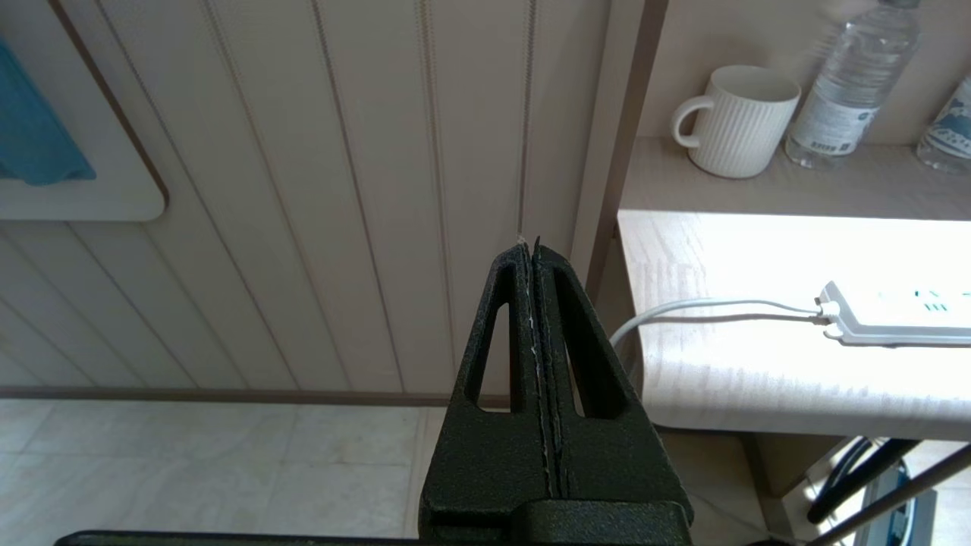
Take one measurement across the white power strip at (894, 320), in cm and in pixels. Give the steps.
True span ~ 4.9 cm
Opposite edges: (894, 344), (895, 285)
Span in pixels = sqrt((895 - 894)**2 + (344 - 285)**2) = 59 px
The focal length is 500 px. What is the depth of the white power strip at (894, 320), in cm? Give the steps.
Depth = focal length * true span / span in pixels = 500 * 4.9 / 59 = 41.5 cm
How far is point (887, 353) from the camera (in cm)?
38.5
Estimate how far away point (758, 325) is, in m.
0.399
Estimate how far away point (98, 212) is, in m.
0.713
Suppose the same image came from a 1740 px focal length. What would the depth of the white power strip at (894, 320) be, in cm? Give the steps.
Depth = focal length * true span / span in pixels = 1740 * 4.9 / 59 = 144.5 cm
